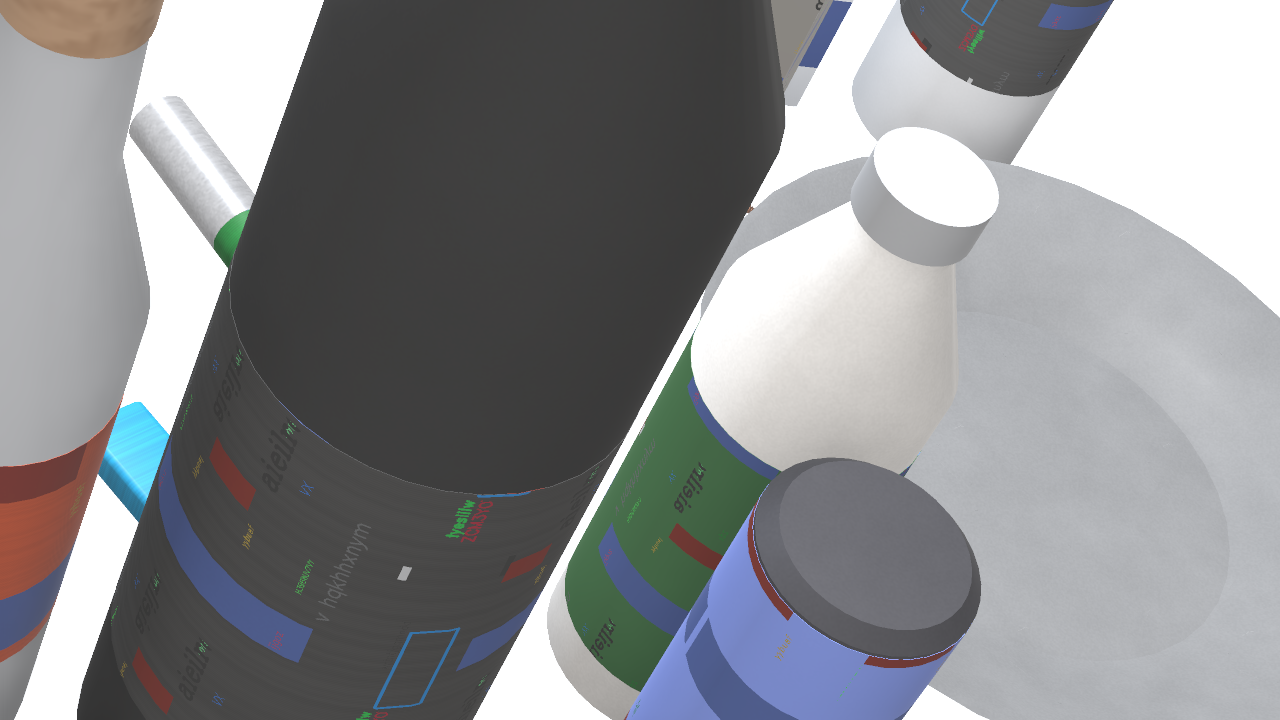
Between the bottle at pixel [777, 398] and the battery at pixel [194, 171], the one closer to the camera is the bottle.
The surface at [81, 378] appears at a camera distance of 0.536 m.
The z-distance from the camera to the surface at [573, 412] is 0.519 m.
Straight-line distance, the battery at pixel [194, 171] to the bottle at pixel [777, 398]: 0.217 m.
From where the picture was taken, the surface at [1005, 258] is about 0.863 m away.
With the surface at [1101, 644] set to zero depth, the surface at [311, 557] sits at -0.229 m.
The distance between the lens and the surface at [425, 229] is 0.482 m.
